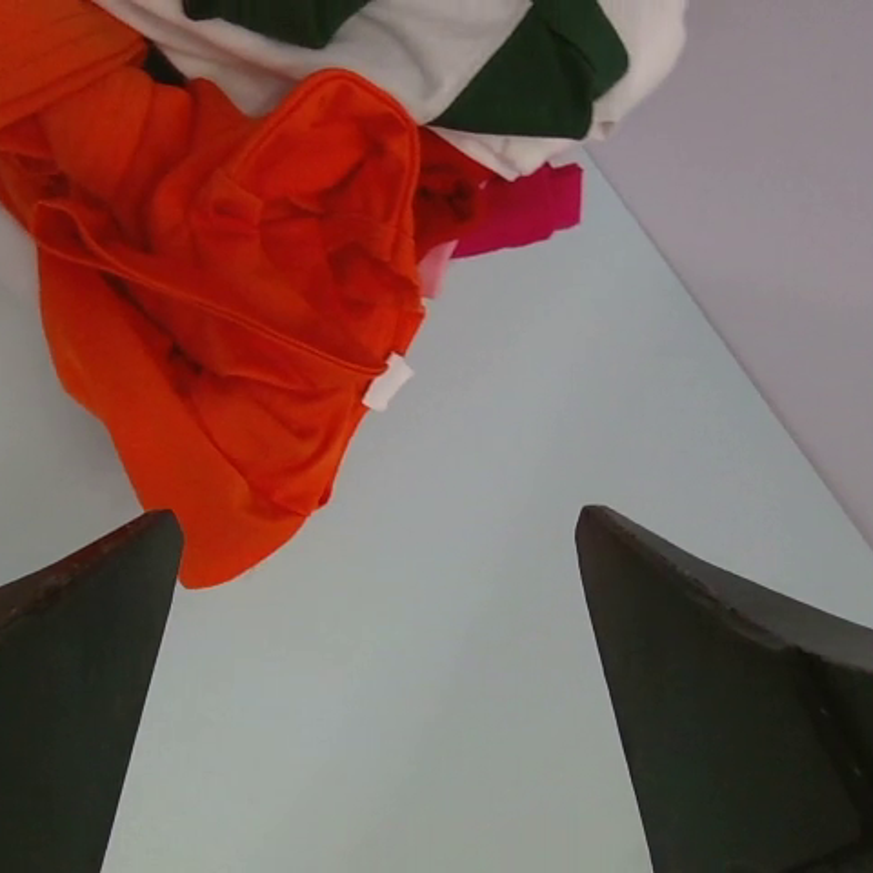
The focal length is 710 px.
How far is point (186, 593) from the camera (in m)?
0.368
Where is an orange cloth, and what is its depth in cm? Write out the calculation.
Location: (228, 255)
Endpoints: (40, 281), (360, 79)
Size in pixels = √((360 - 40)² + (281 - 79)²) = 378 px
Actual size ≈ 13.1 cm
Depth = focal length · actual size / size in pixels = 710 · 13.1 / 378 = 24.6 cm
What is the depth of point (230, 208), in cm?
25.5
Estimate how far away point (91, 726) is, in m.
0.105
